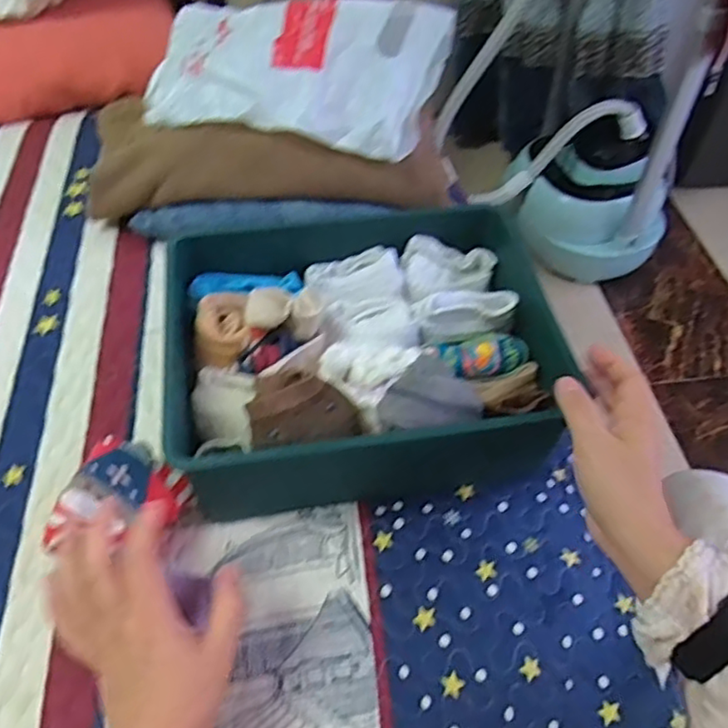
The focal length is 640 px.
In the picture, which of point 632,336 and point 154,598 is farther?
point 632,336

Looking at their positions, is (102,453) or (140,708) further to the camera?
(102,453)

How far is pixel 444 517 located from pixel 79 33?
2.794 feet

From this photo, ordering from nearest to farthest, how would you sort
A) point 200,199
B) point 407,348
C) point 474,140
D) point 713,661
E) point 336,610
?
point 713,661 < point 336,610 < point 407,348 < point 200,199 < point 474,140

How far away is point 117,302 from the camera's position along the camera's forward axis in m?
0.657

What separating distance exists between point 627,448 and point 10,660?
44.5 cm

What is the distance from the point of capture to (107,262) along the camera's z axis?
0.697 meters

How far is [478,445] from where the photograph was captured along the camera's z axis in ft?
1.777

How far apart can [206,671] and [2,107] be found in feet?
2.793

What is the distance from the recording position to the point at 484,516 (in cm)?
52.1

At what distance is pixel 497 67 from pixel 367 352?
1140 millimetres

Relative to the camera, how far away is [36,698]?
0.440 metres

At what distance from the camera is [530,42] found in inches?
51.00

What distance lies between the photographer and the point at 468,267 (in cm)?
60.9

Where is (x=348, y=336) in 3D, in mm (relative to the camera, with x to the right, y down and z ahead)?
(-13, -24, 549)

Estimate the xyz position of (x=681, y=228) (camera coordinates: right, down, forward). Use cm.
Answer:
(69.3, -29.6, 139.8)

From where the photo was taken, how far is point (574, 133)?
3.986 feet

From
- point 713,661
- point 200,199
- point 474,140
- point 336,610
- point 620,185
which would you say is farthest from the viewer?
point 474,140

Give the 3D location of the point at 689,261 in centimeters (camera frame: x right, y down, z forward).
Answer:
(70.1, -22.1, 138.3)

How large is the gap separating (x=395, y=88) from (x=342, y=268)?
199 millimetres

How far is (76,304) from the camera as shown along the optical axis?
657 mm

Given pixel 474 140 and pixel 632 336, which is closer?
pixel 632 336

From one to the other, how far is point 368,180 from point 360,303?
0.178 meters
